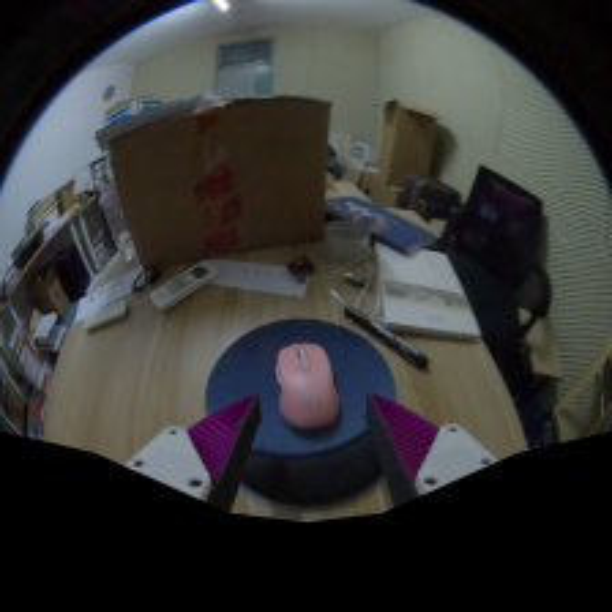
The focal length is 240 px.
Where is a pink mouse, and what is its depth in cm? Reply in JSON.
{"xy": [310, 397], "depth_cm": 22.4}
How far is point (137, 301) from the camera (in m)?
0.37
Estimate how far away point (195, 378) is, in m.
0.27
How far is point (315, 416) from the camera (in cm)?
21.7
